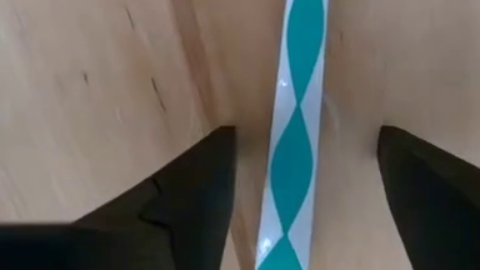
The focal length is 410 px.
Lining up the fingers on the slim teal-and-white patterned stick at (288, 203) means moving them 0.006 m left and 0.010 m down.
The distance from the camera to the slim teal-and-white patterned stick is 0.103 m.
